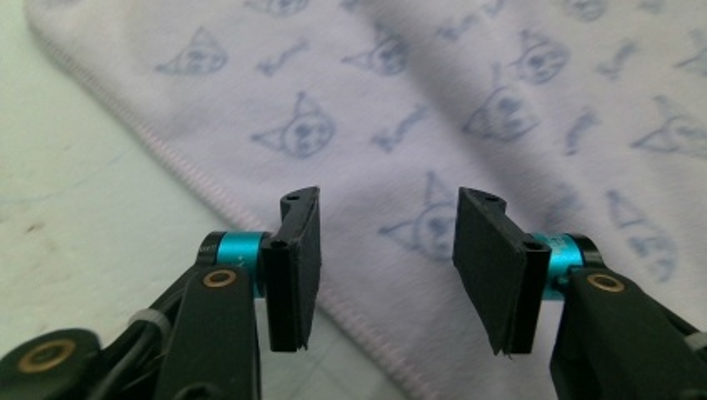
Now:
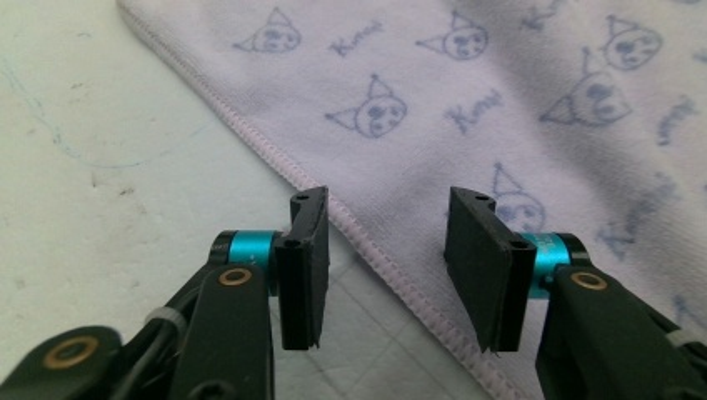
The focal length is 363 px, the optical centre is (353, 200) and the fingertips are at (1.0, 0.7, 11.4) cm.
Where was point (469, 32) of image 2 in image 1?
[393, 46]
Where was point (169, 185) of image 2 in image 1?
[83, 218]
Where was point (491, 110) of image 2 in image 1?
[416, 125]
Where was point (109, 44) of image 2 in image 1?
[18, 68]
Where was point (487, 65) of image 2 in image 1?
[411, 79]
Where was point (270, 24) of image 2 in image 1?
[195, 44]
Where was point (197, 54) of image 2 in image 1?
[117, 78]
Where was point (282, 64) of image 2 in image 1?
[207, 85]
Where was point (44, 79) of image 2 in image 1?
out of view
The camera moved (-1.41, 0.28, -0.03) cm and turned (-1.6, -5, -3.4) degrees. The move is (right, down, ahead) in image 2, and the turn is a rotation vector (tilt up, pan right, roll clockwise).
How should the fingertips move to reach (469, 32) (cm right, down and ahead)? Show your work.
Same point in image 1: (393, 46)
Lens distortion: small
Without the rotation = (393, 46) rotated by (1.6, 5, 3.4) degrees = (436, 35)
Disparity in x = 436 − 469 = -33 px
Pixels from centre = 436 − 353 = 83 px
Depth = (focal length × move right − pixels from centre × move ahead) ÷ disparity = (363 × (-1.41) − 83 × (-0.03)) ÷ (-33) = (-511.83 − (-2.49)) ÷ (-33) = -509.34 ÷ (-33) = 15.4 cm
Right of the camera = (x − centre x) × depth ÷ focal length = (469 − 353) × 15.4 ÷ 363 = 4.9 cm
Down from the camera = (y − centre y) × depth ÷ focal length = (32 − 200) × 15.4 ÷ 363 = -7.1 cm
From the fingertips = (right, down, depth) − fingertips = (4.9, -7.1, 15.4) − (1.0, 0.7, 11.4) = (3.9, -7.8, 4.0) cm
If I closed now, would that point be between the fingertips? no
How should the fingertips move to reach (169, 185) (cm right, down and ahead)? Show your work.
Same point in image 1: (83, 218)
Lens distortion: small
Without the rotation = (83, 218) rotated by (1.6, 5, 3.4) degrees = (129, 193)
Disparity in x = 129 − 169 = -40 px
Pixels from centre = 129 − 353 = -224 px
Depth = (focal length × move right − pixels from centre × move ahead) ÷ disparity = (363 × (-1.41) − (-224) × (-0.03)) ÷ (-40) = (-511.83 − 6.72) ÷ (-40) = -518.55 ÷ (-40) = 13.0 cm
Right of the camera = (x − centre x) × depth ÷ focal length = (169 − 353) × 13.0 ÷ 363 = -6.6 cm
Down from the camera = (y − centre y) × depth ÷ focal length = (185 − 200) × 13.0 ÷ 363 = -0.5 cm
From the fingertips = (right, down, depth) − fingertips = (-6.6, -0.5, 13.0) − (1.0, 0.7, 11.4) = (-7.6, -1.2, 1.6) cm
If I closed now, would that point be between the fingertips? no
